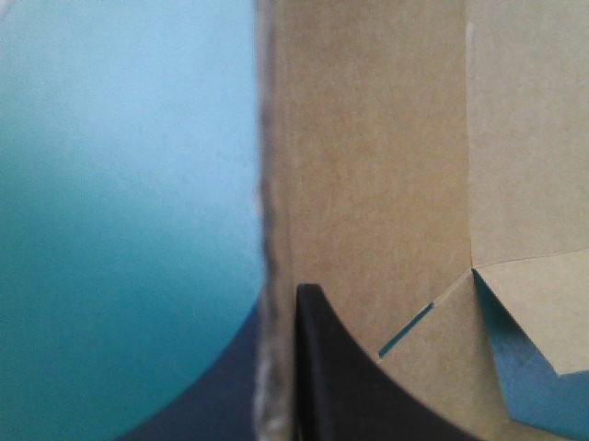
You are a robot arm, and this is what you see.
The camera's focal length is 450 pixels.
Need depth of the spot at pixel x=228, y=368 from the camera.

The estimated depth of the spot at pixel x=228, y=368 from the camera is 7.8 centimetres.

How far is the spot at pixel x=323, y=387 from where the picture was taken?

The range from the camera to the spot at pixel x=323, y=387 is 7.2 centimetres.

Tell me how far into the scene the spot at pixel x=248, y=359 sits, measured from the camera.

The distance from the camera to the spot at pixel x=248, y=359 is 8.1 centimetres.

Measure the straight-line distance from the spot at pixel x=248, y=359 to the spot at pixel x=349, y=367.

The Euclidean distance from the spot at pixel x=248, y=359 to the spot at pixel x=349, y=367 measures 1.8 centimetres.

Work out how far the spot at pixel x=349, y=367 is from the camera's viewpoint.

From the lens, the spot at pixel x=349, y=367 is about 7.8 centimetres away.

